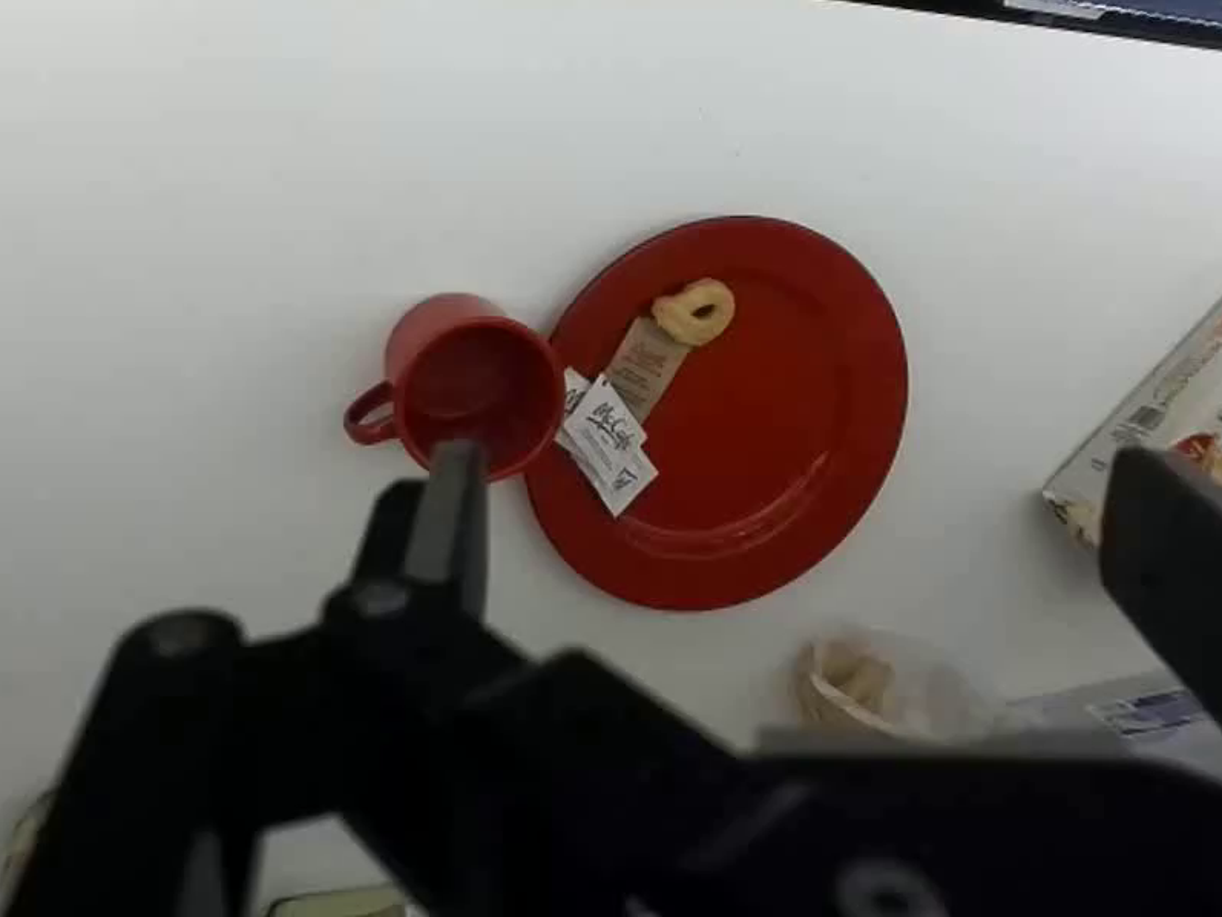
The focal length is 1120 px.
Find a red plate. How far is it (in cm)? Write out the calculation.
Position in the image: (785, 427)
Opposite edges: (684, 611), (756, 216)
Apparent size = sqrt((756 - 684)^2 + (611 - 216)^2) = 402 px
Physical size ≈ 25.9 cm
Distance = focal length * physical size / apparent size = 1120 * 25.9 / 402 = 72.2 cm
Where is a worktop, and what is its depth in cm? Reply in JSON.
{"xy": [54, 197], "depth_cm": 57.2}
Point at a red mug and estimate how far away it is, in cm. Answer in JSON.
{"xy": [477, 388], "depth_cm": 65.8}
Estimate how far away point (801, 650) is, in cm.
78.4
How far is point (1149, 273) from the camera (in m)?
0.775
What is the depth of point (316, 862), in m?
0.715
